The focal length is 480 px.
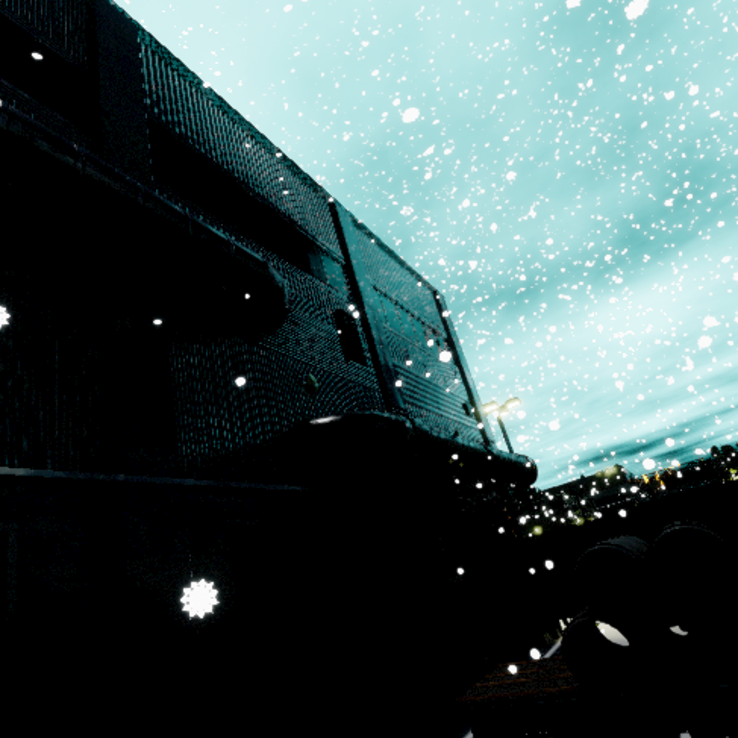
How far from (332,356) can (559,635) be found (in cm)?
1335

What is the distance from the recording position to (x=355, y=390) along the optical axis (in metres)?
12.3

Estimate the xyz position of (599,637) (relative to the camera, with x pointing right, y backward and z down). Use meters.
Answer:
(3.52, -7.29, 4.11)

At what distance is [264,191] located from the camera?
1276 centimetres

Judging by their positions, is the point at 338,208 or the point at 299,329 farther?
the point at 338,208

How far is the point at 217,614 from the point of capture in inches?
245

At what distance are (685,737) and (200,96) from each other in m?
16.2

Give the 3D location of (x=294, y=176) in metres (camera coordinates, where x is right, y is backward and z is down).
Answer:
(-2.25, -14.91, -5.79)

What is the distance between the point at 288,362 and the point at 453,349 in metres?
12.6

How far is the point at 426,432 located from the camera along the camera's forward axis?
34.8 feet

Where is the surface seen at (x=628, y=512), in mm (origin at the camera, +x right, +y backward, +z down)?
(6410, -11963, 3573)

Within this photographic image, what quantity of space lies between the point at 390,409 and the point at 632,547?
25.3 ft

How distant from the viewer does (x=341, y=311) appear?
42.9 feet

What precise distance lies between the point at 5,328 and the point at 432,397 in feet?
42.9

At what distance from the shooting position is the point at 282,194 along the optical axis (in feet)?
44.7

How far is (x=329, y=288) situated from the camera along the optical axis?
1358 centimetres

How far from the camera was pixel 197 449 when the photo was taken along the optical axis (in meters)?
7.17

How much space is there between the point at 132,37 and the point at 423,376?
11.9 metres

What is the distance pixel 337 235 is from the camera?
51.8ft
